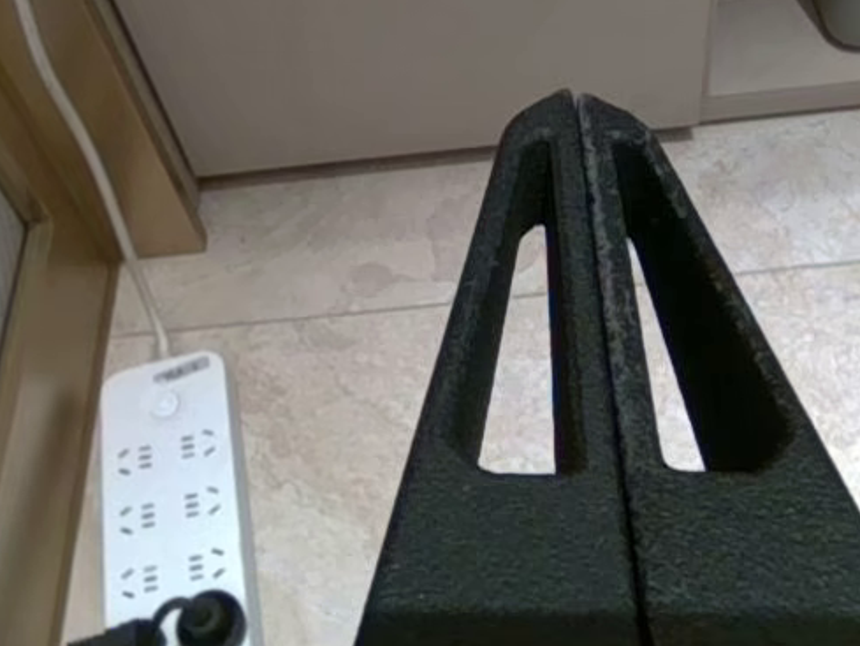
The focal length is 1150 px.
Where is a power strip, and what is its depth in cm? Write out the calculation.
Pixel: (174, 502)
Opposite edges: (104, 545), (251, 531)
Span in pixels = √((251 − 104)² + (545 − 531)²) = 148 px
Real span ≈ 9.7 cm
Depth = focal length × real span ÷ span in pixels = 1150 × 9.7 ÷ 148 = 75.4 cm
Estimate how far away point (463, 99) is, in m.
0.884
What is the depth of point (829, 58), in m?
0.939
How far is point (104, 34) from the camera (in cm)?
74.9
